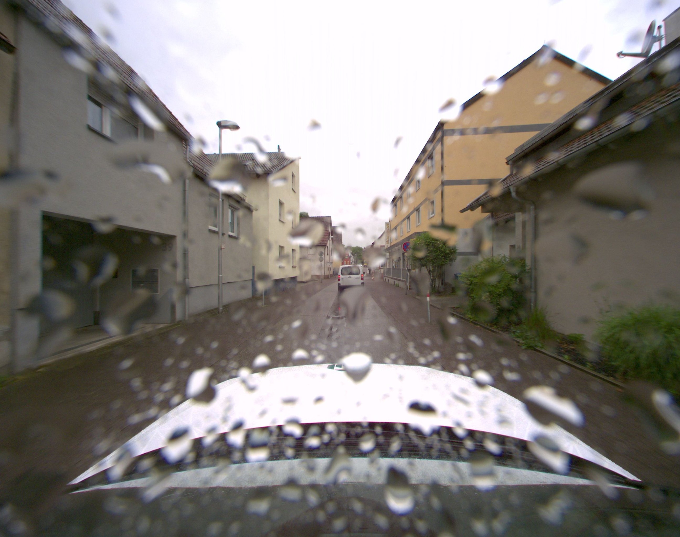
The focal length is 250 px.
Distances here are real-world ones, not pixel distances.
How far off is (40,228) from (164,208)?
281 cm

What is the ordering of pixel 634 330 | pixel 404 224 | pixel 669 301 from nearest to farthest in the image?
pixel 634 330 < pixel 669 301 < pixel 404 224

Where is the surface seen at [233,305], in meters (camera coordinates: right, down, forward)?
(-4.43, 1.51, 10.12)

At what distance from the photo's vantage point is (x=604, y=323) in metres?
3.45

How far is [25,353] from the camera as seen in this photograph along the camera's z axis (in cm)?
366

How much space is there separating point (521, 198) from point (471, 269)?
8.11 ft

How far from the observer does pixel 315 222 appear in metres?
41.1

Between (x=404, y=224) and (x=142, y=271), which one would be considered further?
(x=404, y=224)

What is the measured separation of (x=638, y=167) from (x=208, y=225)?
33.7ft

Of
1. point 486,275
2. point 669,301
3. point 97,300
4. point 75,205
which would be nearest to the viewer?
point 669,301

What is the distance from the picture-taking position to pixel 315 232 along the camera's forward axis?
39824 mm

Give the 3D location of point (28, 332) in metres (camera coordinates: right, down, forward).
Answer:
(-4.55, 0.92, 3.66)

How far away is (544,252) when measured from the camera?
594 centimetres

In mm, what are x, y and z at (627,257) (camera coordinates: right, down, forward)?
(4629, -146, 4167)

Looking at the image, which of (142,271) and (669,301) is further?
(142,271)

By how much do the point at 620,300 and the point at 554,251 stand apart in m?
1.65

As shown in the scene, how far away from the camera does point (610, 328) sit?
3352mm

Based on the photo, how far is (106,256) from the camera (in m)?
6.91

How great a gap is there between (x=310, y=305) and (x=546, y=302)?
25.4ft

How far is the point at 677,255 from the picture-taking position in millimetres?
3527

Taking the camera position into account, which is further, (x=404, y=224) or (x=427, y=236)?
(x=404, y=224)

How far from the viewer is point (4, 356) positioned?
345 cm

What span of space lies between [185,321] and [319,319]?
12.4ft
